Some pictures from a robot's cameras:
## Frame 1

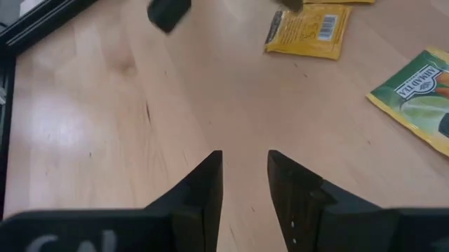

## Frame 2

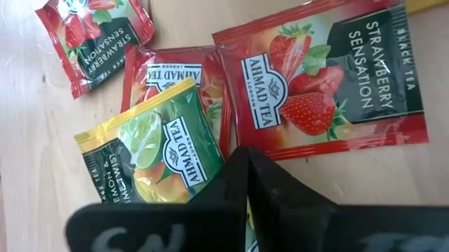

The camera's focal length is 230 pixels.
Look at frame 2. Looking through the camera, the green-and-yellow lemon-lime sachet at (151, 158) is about 10.1 cm away.
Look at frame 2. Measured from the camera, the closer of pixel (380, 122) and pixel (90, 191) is pixel (380, 122).
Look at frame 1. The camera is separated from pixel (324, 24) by 22.5 cm.
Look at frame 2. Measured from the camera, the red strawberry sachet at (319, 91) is 9.0 cm away.
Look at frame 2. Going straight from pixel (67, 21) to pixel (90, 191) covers 9.8 cm.
